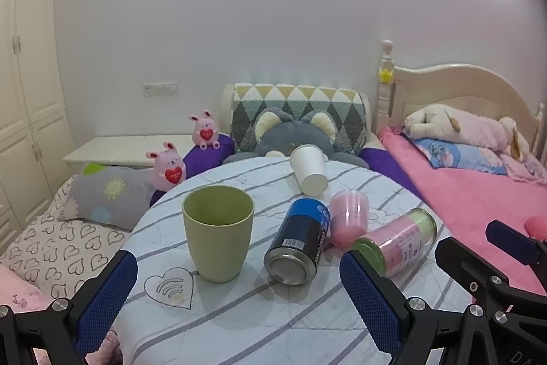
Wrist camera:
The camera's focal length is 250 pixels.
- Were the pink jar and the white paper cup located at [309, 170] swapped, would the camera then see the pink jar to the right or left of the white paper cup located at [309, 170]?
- left
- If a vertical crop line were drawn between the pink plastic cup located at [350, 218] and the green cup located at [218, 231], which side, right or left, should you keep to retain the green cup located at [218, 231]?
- left
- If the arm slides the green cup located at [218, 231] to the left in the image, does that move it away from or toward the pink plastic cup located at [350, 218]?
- away from
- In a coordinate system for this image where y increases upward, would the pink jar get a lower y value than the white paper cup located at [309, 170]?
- yes
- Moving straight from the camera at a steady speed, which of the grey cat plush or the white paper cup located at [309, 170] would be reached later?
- the grey cat plush
